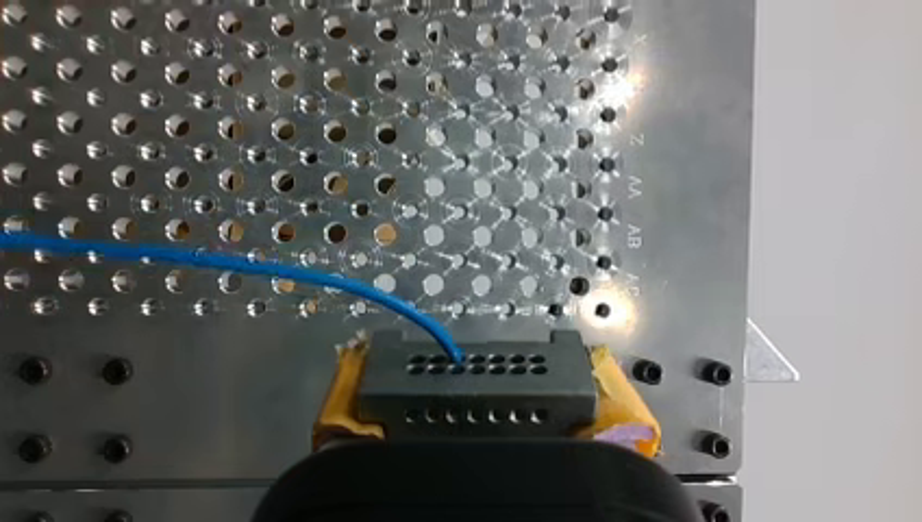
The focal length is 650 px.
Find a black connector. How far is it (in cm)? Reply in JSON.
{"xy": [475, 381], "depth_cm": 10.9}
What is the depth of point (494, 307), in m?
0.268
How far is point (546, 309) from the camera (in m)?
0.270
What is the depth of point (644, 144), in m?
0.271
